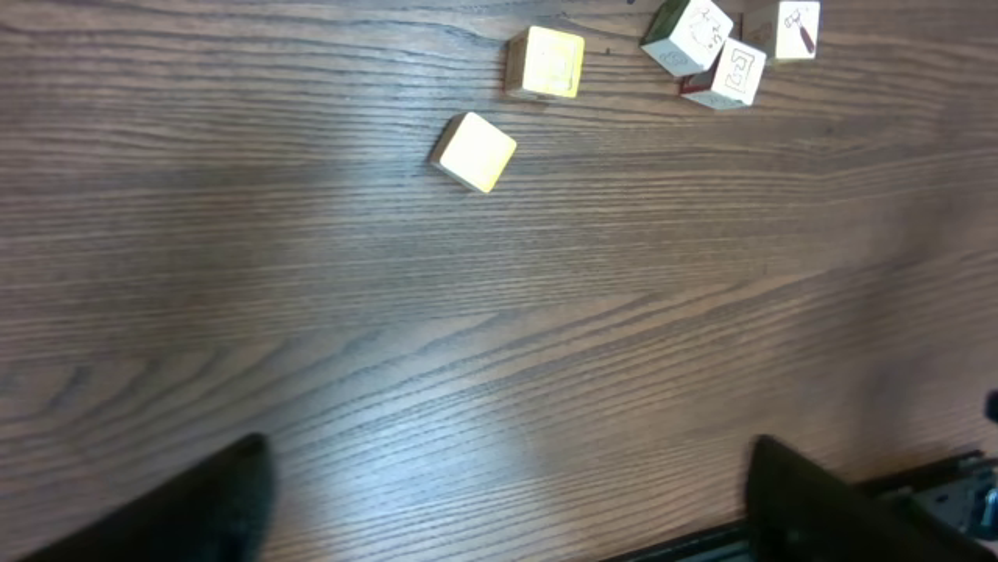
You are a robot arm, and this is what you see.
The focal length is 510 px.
how far to the cream cube at (x=722, y=88) from the fingertips 265 millimetres
how far to the block at (x=473, y=153) from the fingertips 179 millimetres
